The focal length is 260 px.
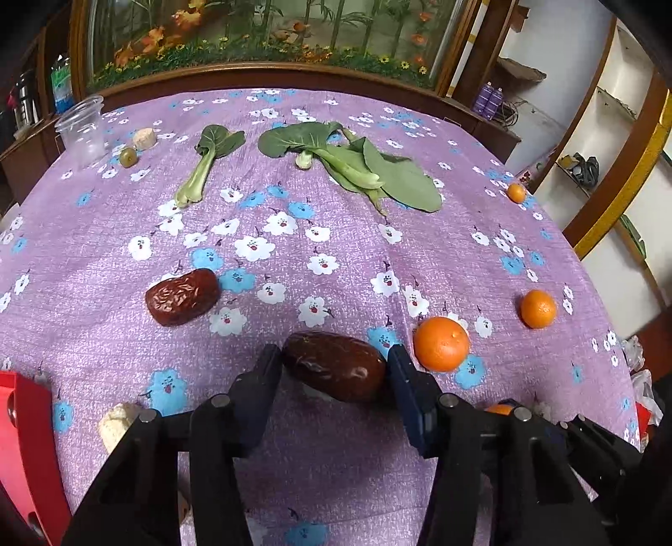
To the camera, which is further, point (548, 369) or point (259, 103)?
point (259, 103)

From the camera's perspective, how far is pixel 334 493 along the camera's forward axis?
0.094 metres

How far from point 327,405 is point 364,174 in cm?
18.9

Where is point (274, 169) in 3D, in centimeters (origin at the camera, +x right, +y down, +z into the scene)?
(-5.8, -11.0, 22.7)

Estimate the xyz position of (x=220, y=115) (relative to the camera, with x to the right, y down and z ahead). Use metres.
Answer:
(-0.170, -0.249, 0.297)

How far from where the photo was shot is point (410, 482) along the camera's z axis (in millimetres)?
101

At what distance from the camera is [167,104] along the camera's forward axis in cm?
31.4

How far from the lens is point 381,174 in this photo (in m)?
0.241

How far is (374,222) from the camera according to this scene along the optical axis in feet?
0.660

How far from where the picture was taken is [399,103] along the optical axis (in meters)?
1.021

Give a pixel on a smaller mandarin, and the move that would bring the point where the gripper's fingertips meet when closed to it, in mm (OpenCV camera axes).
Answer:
(539, 309), offset (172, -13, 36)

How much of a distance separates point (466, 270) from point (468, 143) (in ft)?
1.381

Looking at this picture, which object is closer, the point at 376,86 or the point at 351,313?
the point at 351,313

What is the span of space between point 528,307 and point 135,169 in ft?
1.350

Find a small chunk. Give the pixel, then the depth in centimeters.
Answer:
(144, 139), 21.2 centimeters

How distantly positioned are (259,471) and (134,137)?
35.9cm

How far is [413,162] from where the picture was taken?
0.296m

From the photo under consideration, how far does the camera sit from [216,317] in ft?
0.443

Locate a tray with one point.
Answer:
(25, 445)

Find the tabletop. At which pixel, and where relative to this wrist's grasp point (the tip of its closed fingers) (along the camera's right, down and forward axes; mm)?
(462, 261), offset (114, -54, 79)

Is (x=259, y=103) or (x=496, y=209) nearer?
(x=496, y=209)

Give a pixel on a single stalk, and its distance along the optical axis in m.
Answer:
(206, 162), 0.208 m

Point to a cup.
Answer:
(82, 130)
